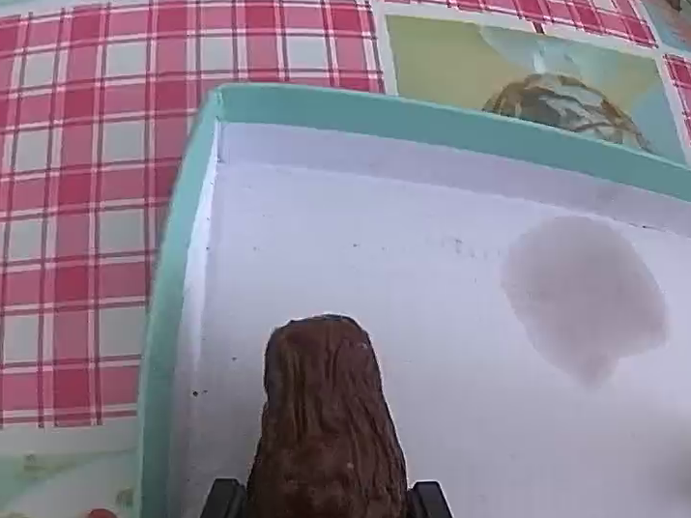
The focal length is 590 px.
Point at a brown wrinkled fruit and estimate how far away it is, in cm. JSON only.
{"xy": [327, 477], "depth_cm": 9.8}
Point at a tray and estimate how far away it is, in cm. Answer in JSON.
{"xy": [503, 259], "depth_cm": 15.8}
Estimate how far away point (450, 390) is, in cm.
14.5
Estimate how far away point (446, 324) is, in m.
0.150
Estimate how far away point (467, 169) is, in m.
0.152
